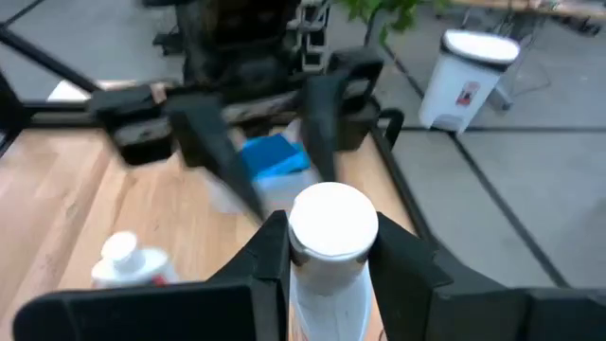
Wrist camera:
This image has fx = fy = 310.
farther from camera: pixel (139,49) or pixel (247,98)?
pixel (139,49)
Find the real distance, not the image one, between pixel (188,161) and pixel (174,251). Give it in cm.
31
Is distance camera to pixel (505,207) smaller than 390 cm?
yes
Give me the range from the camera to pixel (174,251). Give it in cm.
46
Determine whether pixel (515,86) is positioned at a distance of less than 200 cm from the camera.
no
